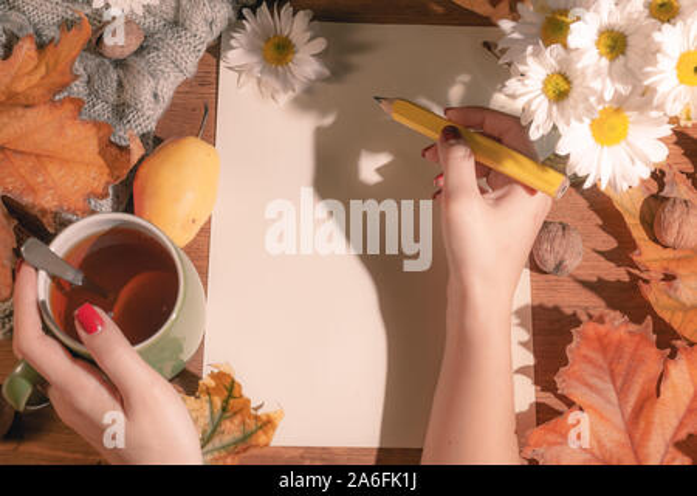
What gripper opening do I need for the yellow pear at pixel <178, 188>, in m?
Approximately 0.052 m
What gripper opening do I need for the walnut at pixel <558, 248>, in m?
Approximately 0.032 m
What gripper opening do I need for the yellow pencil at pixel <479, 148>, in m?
Approximately 0.014 m
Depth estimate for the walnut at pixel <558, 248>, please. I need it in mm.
Approximately 612 mm
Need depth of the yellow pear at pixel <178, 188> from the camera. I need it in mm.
Approximately 590 mm
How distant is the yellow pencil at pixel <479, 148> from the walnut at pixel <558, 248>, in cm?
Approximately 8.9 cm
